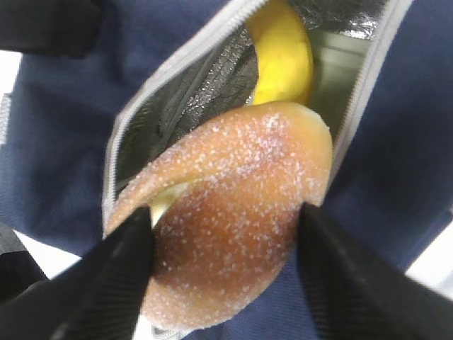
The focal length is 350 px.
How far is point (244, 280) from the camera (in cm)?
11.1
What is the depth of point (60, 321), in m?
0.06
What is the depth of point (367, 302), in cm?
6.9
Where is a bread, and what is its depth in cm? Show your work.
Pixel: (238, 177)
Endpoints: (175, 144), (277, 273)
Size in pixels = √((277 − 175)² + (273 − 144)²) = 164 px
Actual size ≈ 5.7 cm
Distance = focal length × actual size / size in pixels = 350 × 5.7 / 164 = 12.2 cm
